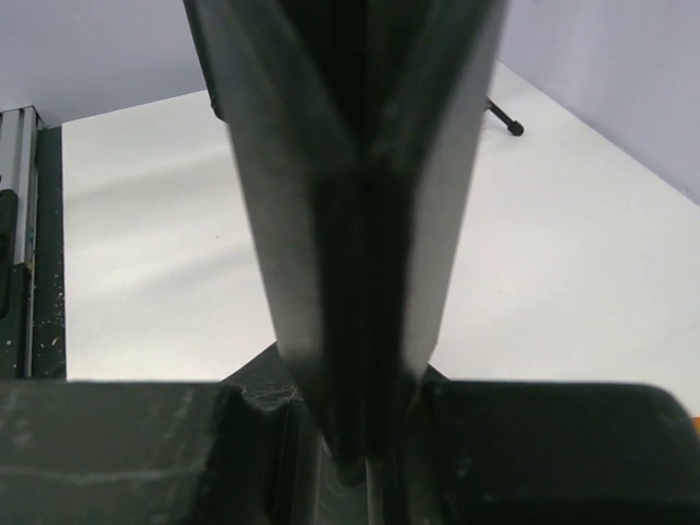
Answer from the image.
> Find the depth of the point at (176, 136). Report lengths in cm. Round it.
Somewhere near 61 cm.
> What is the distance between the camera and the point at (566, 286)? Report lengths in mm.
432 mm, roughly.
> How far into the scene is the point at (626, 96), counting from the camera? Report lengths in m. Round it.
About 0.55 m from the camera.
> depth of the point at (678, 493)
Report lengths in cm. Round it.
The point at (678, 493) sits about 3 cm away.
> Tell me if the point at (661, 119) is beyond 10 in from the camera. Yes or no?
yes
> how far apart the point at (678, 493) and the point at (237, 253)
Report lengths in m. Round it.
Around 0.46 m.
